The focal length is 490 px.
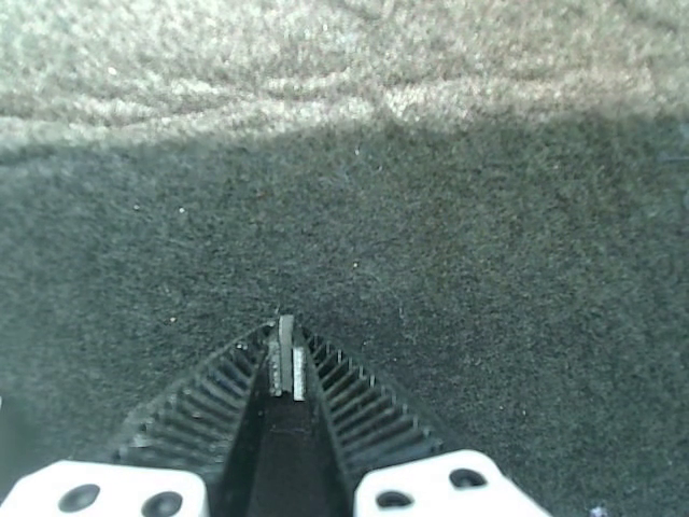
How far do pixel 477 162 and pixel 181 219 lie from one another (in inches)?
3.42

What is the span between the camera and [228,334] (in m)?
0.146

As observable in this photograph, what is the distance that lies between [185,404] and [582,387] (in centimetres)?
12.2

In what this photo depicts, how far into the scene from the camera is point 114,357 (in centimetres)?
14.5

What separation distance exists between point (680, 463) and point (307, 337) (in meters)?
0.132

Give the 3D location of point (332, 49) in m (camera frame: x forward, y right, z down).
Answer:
(0.135, 0.000, -0.055)

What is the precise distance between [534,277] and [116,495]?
0.404 ft

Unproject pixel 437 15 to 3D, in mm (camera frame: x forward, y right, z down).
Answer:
(135, 29, -65)

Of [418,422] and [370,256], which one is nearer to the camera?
[418,422]

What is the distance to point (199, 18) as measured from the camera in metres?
0.133

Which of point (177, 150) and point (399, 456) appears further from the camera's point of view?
point (177, 150)

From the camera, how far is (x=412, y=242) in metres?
0.145

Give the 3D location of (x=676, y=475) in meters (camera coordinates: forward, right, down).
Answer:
(0.157, 0.111, 0.073)

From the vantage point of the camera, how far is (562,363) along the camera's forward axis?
0.497 ft

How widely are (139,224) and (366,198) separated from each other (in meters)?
0.066

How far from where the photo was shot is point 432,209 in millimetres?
144

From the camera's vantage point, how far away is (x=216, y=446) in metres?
0.084

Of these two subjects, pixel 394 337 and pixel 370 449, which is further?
pixel 394 337

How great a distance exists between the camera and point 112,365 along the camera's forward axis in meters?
0.146

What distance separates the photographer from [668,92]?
13.8 centimetres

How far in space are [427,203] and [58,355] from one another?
0.117 metres
